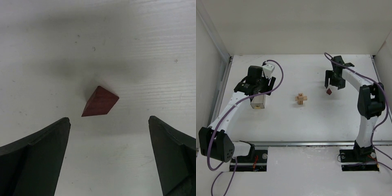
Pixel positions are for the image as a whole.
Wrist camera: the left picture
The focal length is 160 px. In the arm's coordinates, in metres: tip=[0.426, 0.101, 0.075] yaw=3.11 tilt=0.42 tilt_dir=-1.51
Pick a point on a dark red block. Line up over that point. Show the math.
Dark red block: at (100, 102)
Spot straight below the gripper: (111, 100)
Gap right in the image ≈ -0.012 m
Gap up in the image ≈ 0.001 m
Image right, in the arm's axes = (cos(yaw), sin(yaw)) = (cos(3.11), sin(3.11)) = (-1.000, 0.032)
Image up, in the arm's axes = (-sin(yaw), cos(yaw)) = (-0.032, -1.000)
Move = gap right × image right + gap up × image up = -0.012 × (-1.000, 0.032) + 0.001 × (-0.032, -1.000) = (0.012, -0.001) m
Target = tip + move = (0.426, 0.101) + (0.012, -0.001) = (0.438, 0.100) m
Distance to move = √(0.012² + (-0.001)²) = 0.012 m
Already lined up (within 0.02 m)? 0.012 < 0.02, so yes
